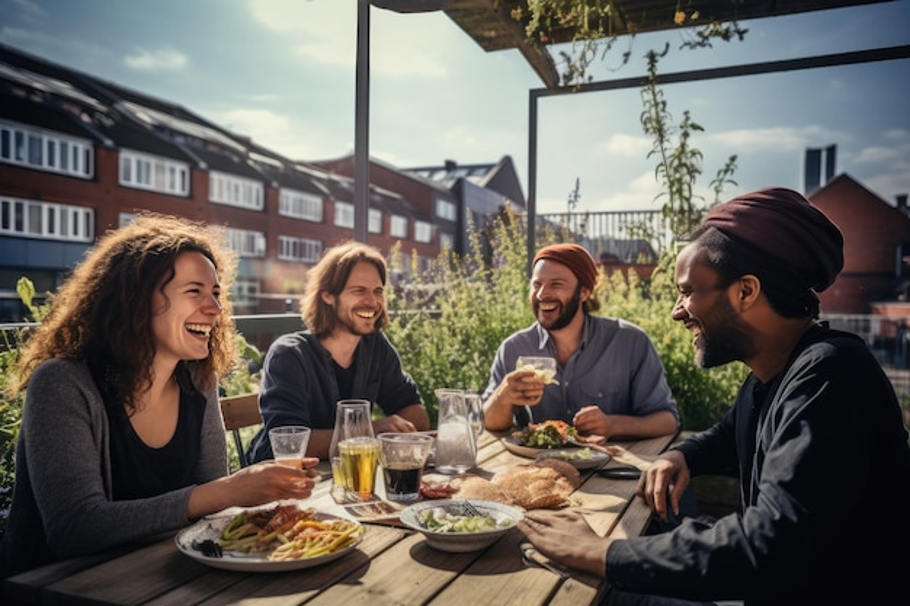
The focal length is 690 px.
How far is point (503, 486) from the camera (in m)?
1.787
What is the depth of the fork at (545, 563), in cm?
134.4
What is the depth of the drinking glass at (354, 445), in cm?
172.9
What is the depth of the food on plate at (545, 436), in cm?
233.0
